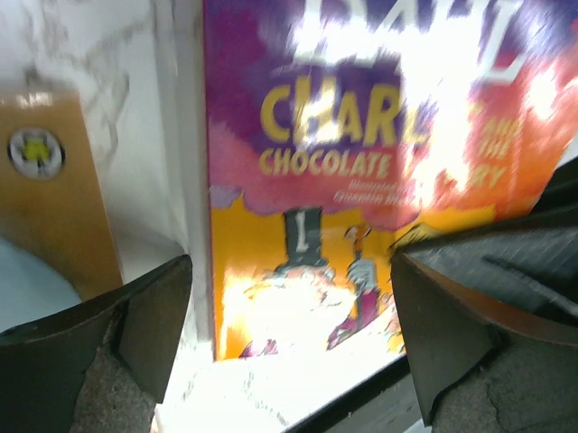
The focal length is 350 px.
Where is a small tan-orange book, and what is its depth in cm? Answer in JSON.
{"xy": [52, 214], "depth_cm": 10.7}
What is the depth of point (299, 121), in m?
0.121
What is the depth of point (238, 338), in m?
0.167
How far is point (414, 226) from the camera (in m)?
0.148
